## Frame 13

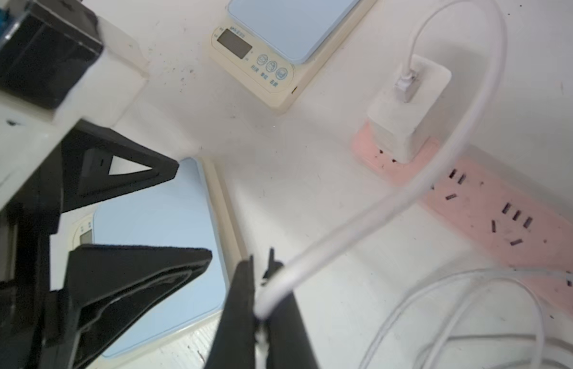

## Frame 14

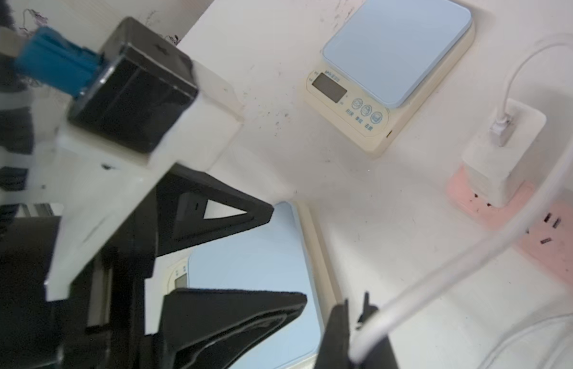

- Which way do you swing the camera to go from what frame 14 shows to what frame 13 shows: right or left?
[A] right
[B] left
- A
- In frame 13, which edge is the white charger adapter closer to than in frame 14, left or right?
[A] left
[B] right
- A
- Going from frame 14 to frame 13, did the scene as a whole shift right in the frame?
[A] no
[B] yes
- A
